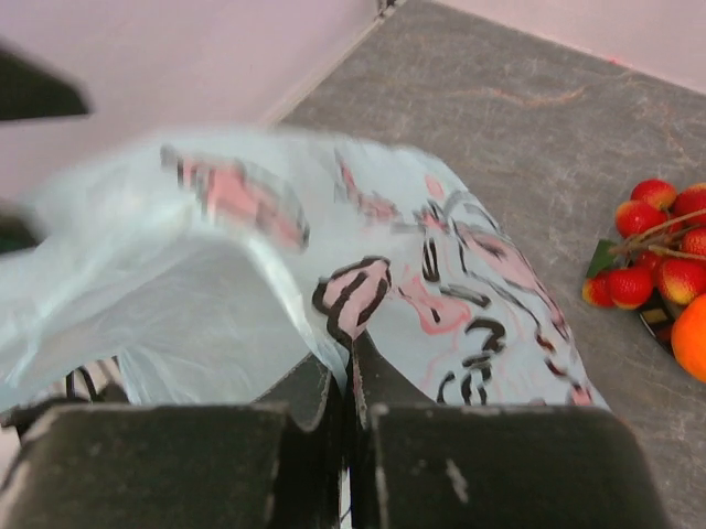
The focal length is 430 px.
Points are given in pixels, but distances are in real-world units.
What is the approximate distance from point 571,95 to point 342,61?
0.35m

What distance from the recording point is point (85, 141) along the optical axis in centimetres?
56.6

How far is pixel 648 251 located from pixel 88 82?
64.8cm

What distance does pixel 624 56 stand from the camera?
21.91 inches

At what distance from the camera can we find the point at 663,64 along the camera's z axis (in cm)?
53.1

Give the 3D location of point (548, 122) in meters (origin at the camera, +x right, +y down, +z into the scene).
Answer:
(0.256, -0.185, 0.554)

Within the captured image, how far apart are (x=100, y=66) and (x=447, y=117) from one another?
1.478ft

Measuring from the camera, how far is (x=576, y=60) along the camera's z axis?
586 mm

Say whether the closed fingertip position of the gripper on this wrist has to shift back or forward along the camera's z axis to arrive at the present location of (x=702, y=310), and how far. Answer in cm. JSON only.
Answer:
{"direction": "forward", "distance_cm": 19.2}

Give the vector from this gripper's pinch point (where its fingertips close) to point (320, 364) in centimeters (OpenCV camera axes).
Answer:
(-0.5, 0.2, -5.0)

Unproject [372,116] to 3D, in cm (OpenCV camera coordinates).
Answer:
(3.1, -21.9, 63.2)

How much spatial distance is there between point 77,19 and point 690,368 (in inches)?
27.86

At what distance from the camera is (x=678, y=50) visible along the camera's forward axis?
1.663ft

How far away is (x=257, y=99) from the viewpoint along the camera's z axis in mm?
719

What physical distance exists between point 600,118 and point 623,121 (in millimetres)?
26

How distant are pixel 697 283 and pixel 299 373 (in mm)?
402

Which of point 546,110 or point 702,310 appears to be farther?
point 546,110

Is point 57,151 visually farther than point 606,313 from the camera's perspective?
Yes

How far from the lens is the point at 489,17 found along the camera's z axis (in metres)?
0.66

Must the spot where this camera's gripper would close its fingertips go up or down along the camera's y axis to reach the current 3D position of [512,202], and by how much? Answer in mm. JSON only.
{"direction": "up", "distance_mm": 97}

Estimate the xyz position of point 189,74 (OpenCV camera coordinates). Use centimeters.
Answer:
(-23.1, -27.4, 61.2)

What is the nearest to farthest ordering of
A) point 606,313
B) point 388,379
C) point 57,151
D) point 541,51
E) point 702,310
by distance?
point 388,379, point 702,310, point 606,313, point 57,151, point 541,51

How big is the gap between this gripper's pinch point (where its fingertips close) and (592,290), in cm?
37.0

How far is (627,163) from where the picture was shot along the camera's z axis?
0.50 m

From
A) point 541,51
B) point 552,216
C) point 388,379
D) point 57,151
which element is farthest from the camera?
point 541,51

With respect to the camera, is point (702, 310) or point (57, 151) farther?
point (57, 151)

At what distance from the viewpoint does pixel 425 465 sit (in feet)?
0.10
